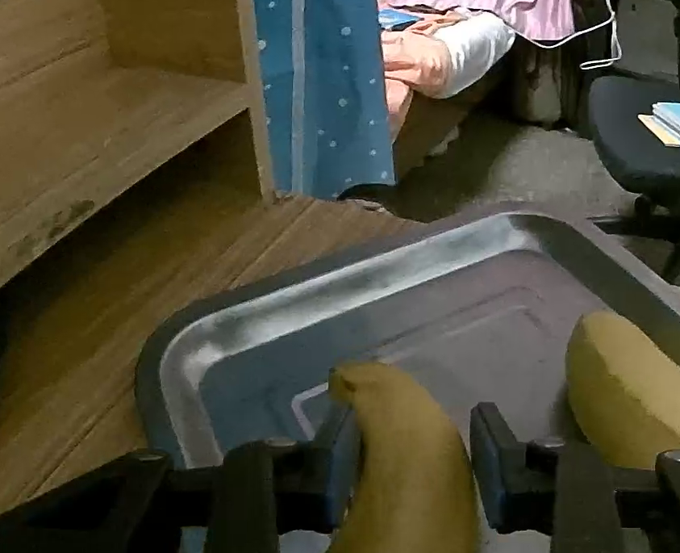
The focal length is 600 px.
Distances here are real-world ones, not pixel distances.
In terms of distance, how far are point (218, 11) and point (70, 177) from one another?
0.11m

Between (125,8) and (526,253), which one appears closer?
(526,253)

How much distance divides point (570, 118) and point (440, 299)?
1.91 m

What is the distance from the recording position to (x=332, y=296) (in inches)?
9.61

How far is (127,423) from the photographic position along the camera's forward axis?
0.21 metres

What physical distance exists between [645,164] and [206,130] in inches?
35.50

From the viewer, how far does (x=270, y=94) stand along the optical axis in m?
0.42

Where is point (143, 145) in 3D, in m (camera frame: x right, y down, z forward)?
(-0.084, -0.054, 0.241)

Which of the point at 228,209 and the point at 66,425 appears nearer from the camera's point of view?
the point at 66,425

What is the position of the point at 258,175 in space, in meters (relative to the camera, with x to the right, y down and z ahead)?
(-0.043, -0.053, 0.314)

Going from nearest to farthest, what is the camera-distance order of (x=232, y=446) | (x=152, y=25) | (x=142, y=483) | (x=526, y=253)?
(x=142, y=483) < (x=232, y=446) < (x=526, y=253) < (x=152, y=25)

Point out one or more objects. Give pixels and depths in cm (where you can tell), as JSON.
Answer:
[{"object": "yellow banana", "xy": [409, 492]}, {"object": "low wooden shelf", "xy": [86, 96], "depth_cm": 28.2}, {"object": "steel tray", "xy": [344, 274], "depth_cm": 24.7}]

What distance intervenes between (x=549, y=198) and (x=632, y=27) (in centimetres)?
70.2

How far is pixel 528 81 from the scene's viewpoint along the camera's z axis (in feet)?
6.21

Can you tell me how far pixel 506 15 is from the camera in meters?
1.73

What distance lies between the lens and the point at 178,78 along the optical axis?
0.962 feet

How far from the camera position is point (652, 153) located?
0.96 m

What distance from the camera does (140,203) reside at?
1.063ft
